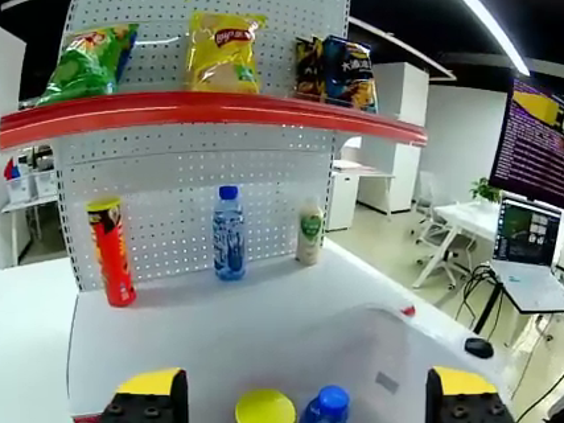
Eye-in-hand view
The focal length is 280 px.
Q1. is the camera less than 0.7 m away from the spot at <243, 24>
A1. yes

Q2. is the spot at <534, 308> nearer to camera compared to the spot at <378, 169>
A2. yes

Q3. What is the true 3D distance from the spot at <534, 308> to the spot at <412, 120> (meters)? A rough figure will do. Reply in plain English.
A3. It comes to 4.3 m.

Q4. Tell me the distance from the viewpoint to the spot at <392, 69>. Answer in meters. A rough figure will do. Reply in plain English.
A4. It's 3.9 m away.

